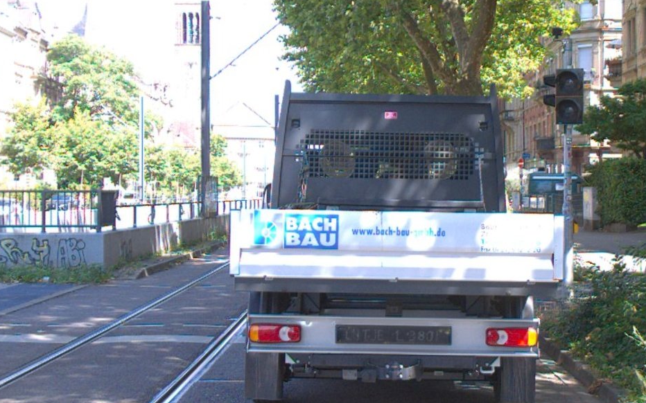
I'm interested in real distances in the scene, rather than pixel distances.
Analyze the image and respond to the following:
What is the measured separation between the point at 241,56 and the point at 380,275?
28.1 m

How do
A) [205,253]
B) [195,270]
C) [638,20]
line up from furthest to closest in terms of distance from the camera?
1. [638,20]
2. [205,253]
3. [195,270]

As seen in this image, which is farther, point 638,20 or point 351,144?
point 638,20

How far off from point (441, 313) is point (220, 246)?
24.2 metres

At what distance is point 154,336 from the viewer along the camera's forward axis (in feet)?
38.9

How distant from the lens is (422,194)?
9207mm

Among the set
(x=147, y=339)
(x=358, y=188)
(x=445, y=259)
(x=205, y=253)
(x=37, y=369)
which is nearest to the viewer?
(x=445, y=259)

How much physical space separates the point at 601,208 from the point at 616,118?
10.3ft

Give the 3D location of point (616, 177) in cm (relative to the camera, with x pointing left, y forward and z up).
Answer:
(-1002, 3776, 77)

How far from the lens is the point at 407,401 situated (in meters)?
8.00

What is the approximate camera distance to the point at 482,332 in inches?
285

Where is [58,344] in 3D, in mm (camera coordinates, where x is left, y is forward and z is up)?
(2660, 11462, -1375)

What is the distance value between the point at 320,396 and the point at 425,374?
36.9 inches

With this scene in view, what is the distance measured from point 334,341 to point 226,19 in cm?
2794

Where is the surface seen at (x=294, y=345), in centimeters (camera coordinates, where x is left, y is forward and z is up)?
(18, 726, -89)

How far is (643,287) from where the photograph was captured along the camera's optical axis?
10383 millimetres

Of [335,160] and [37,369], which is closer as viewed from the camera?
[335,160]

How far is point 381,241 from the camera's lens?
267 inches

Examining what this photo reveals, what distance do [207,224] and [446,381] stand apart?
2650cm

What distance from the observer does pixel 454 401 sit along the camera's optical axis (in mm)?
8184

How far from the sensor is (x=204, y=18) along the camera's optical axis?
34.3 meters

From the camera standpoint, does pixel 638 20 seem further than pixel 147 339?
Yes

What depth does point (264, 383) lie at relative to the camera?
757 centimetres
